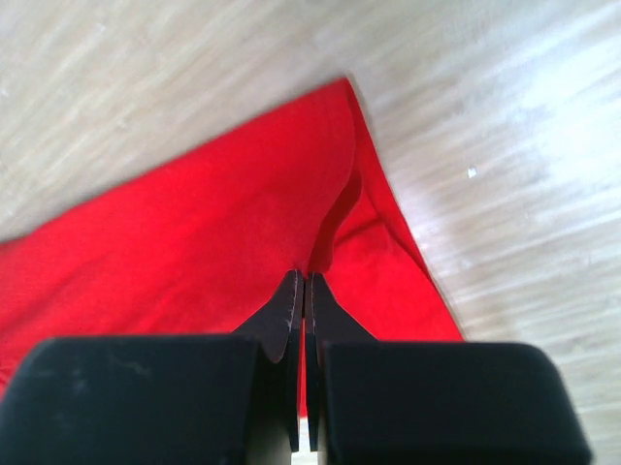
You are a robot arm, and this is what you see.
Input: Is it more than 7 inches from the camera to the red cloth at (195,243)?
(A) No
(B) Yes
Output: (B) Yes
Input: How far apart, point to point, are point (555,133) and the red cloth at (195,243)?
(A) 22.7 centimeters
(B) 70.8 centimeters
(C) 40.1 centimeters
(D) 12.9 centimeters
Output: (A) 22.7 centimeters
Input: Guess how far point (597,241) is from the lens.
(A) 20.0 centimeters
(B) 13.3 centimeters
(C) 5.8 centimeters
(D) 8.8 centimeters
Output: (A) 20.0 centimeters
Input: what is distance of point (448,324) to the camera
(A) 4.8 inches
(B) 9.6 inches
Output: (B) 9.6 inches
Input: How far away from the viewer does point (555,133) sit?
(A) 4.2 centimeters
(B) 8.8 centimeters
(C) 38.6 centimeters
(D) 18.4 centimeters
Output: (D) 18.4 centimeters
